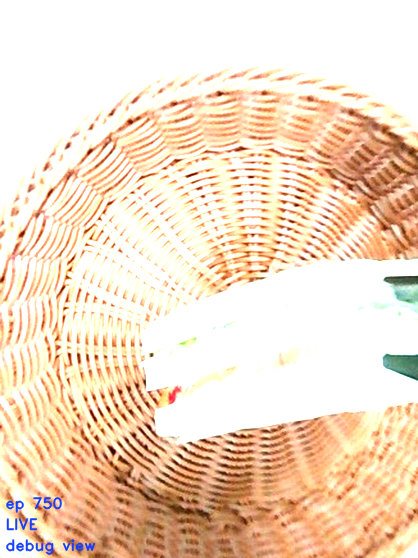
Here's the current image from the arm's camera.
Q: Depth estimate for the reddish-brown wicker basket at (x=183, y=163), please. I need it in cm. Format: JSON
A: {"answer_cm": 28.3}
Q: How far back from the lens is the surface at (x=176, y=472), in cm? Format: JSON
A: {"answer_cm": 29.6}
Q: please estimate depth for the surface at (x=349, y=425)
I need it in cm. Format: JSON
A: {"answer_cm": 31.3}
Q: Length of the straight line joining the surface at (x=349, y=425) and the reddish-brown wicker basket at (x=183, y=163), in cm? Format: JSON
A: {"answer_cm": 19.2}
